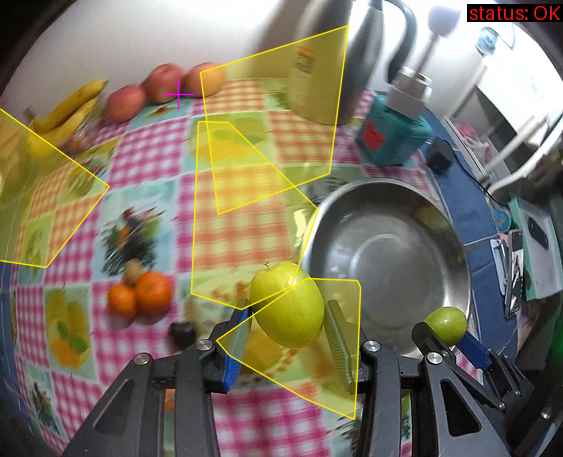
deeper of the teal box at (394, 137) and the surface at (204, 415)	teal box at (394, 137)
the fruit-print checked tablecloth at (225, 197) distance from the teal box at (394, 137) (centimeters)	22.4
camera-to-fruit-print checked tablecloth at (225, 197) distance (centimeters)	23.4
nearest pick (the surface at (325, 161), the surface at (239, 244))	surface at (239, 244)
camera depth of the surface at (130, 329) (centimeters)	17.3
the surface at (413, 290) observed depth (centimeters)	22.6
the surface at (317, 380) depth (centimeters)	18.3
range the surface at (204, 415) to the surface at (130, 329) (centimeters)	19.7
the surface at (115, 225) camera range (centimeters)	20.6
